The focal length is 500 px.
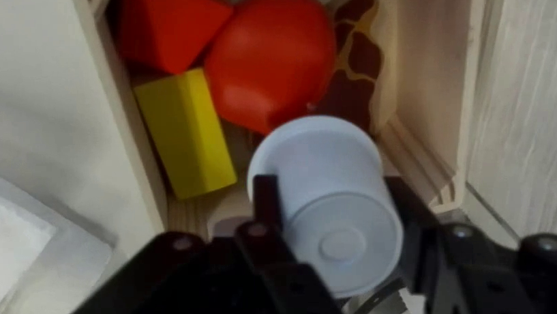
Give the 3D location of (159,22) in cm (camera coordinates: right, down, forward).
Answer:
(-4.5, -5.1, 18.5)

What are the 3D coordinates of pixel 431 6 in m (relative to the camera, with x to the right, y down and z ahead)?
(0.061, -0.060, 0.206)

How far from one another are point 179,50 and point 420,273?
11.9 centimetres

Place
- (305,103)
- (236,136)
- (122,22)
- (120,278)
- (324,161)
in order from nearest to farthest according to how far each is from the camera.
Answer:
(120,278), (324,161), (122,22), (305,103), (236,136)

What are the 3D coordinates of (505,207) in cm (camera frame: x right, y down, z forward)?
(9.6, 2.1, 22.4)

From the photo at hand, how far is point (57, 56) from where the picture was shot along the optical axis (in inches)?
8.28

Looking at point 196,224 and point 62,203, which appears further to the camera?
point 62,203

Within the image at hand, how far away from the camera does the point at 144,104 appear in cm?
20.4

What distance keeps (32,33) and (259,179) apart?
0.122 meters

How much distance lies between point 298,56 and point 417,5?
0.202 feet

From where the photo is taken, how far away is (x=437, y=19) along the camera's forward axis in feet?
0.672

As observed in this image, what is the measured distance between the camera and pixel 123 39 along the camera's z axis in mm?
188

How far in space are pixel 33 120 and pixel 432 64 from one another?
180mm

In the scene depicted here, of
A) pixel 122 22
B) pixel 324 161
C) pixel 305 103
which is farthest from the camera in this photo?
pixel 305 103

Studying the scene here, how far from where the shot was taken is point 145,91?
7.91 inches

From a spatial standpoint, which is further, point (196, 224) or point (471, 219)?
point (471, 219)

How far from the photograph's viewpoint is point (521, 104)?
202 mm

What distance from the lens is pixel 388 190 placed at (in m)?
0.161

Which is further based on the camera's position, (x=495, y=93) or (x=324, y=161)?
(x=495, y=93)

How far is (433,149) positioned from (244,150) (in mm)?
88

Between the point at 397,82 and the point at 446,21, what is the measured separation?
0.054m

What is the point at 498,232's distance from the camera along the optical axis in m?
0.233

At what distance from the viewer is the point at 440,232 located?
0.130 meters
